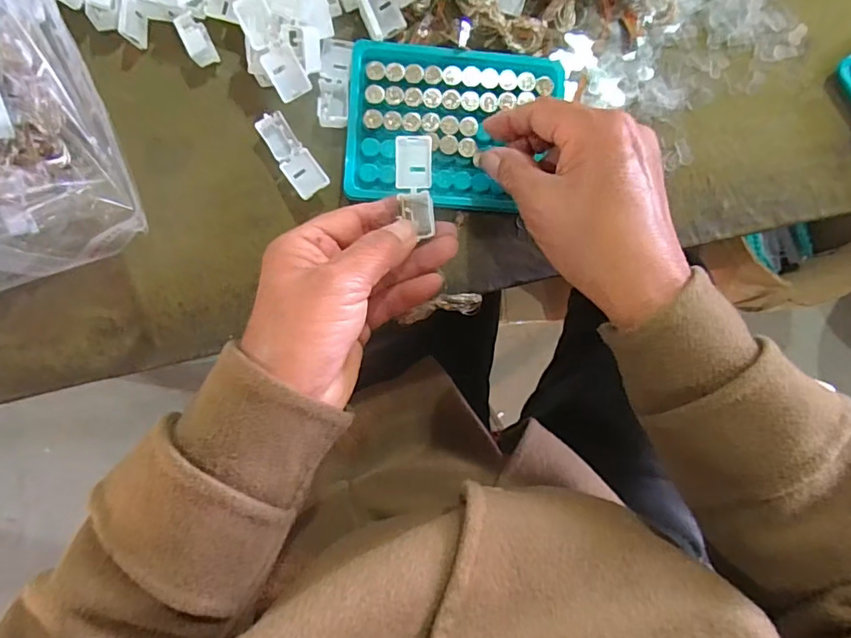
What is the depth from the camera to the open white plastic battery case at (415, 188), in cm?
27.9
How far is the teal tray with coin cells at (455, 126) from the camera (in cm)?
31.1
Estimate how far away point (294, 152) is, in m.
0.30
